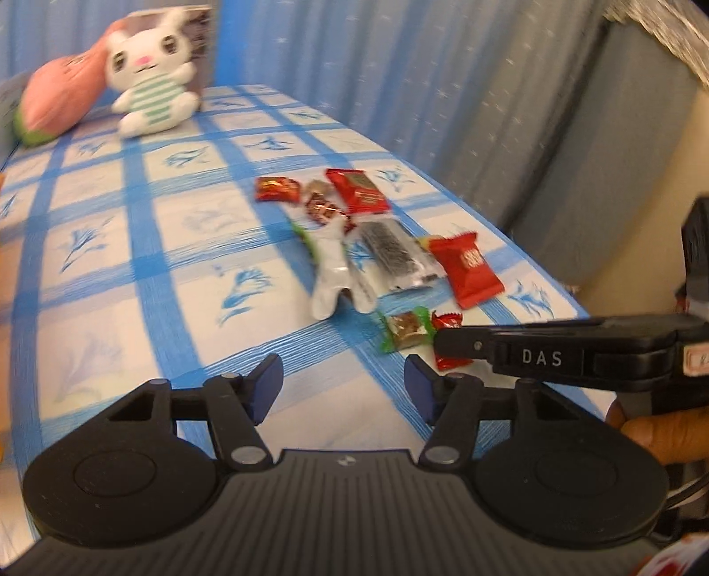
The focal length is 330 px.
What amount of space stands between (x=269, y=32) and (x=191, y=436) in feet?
2.58

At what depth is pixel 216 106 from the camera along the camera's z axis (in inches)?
19.50

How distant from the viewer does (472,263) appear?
0.854 ft

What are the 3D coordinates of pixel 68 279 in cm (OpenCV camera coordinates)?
(-21.7, -0.1, 19.1)

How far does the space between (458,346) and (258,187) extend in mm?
236

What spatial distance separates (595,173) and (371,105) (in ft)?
2.44

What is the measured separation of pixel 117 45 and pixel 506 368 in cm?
56.2

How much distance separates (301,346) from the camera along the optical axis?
0.21 metres

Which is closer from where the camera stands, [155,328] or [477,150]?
[155,328]

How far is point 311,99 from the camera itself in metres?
0.73

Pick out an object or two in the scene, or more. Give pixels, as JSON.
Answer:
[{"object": "red candy", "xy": [448, 321]}]

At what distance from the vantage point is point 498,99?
0.91 metres

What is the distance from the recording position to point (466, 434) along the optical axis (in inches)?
2.60

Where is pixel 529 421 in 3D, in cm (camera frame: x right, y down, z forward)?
(4.5, 3.4, 6.6)

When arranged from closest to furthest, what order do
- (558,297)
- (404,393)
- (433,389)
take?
(433,389) → (404,393) → (558,297)

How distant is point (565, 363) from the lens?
0.348 ft

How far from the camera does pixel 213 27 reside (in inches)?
20.16

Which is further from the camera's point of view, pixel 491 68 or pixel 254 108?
pixel 491 68
